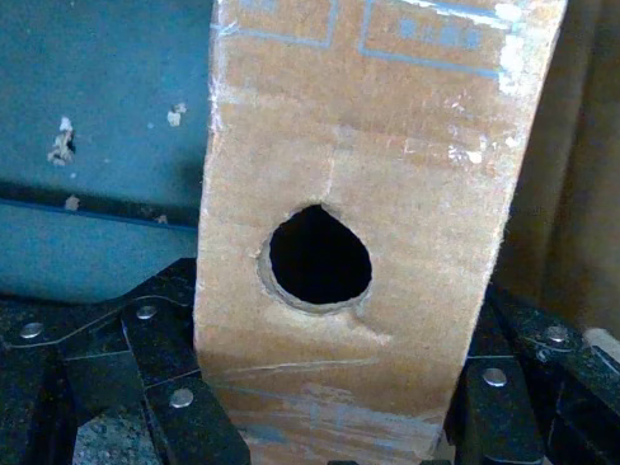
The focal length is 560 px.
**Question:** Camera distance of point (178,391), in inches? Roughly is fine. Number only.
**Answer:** 4

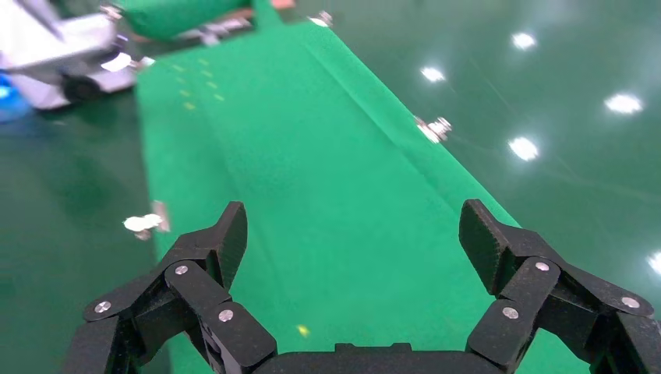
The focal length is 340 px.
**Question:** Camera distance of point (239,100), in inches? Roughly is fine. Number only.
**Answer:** 31

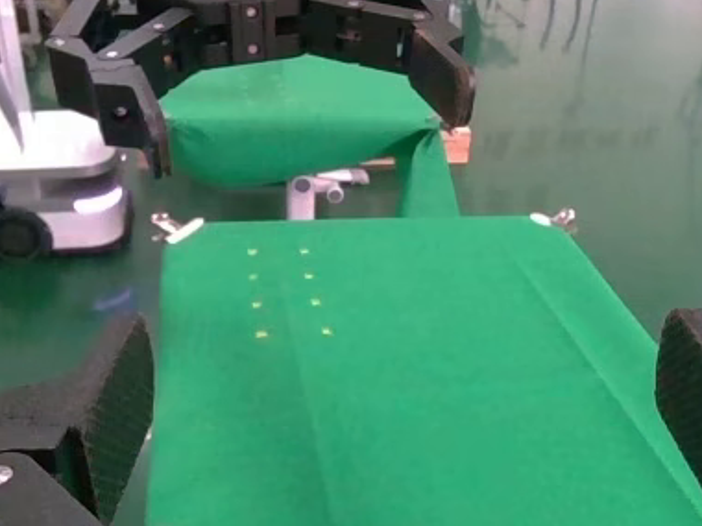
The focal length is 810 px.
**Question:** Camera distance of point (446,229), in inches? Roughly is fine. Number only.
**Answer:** 43

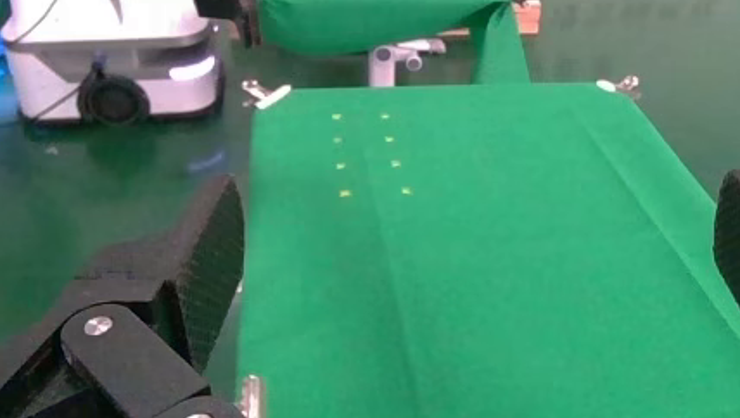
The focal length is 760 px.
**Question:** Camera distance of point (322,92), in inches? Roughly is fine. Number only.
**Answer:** 43

